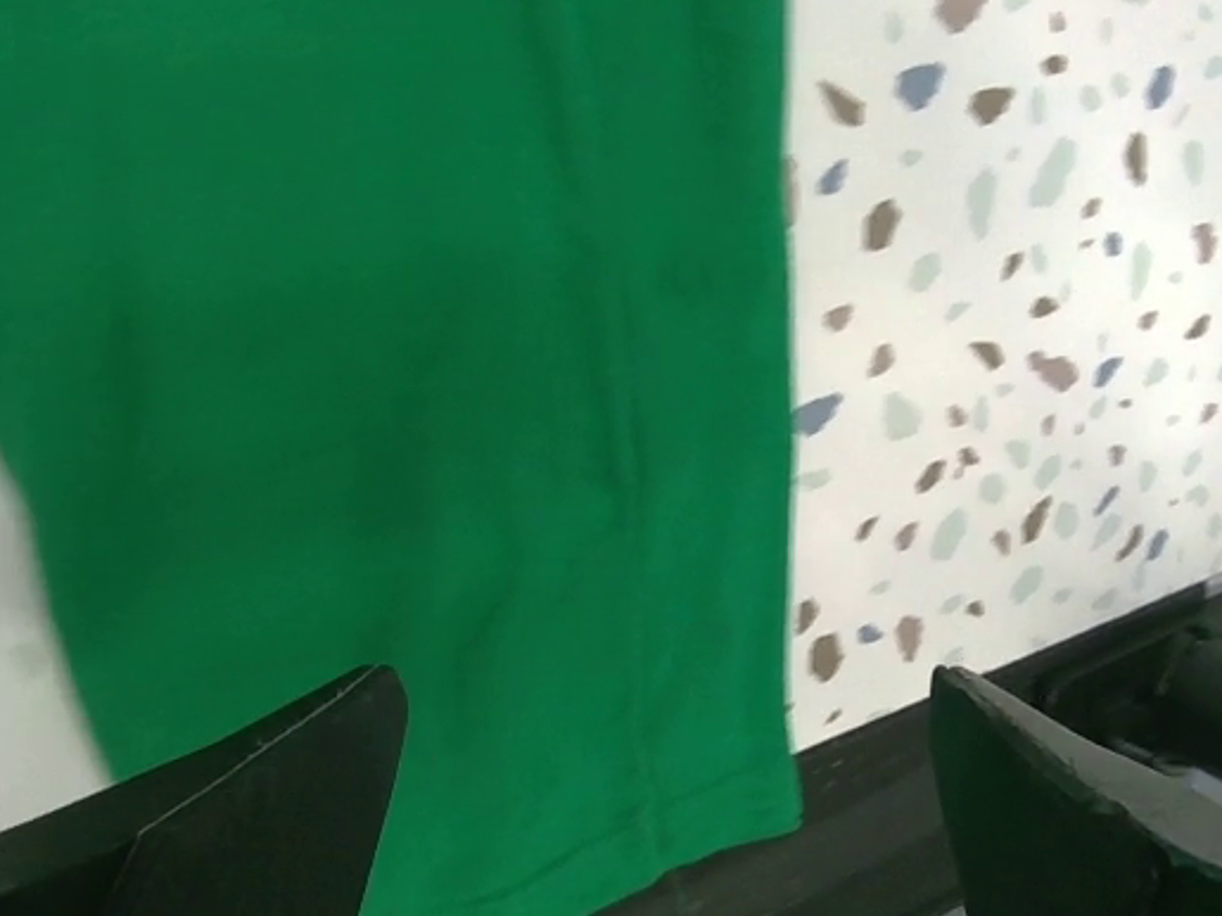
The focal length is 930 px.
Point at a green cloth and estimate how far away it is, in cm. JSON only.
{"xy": [361, 276], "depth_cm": 19.5}
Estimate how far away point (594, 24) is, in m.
0.208
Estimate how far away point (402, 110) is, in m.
0.189
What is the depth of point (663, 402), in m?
0.255
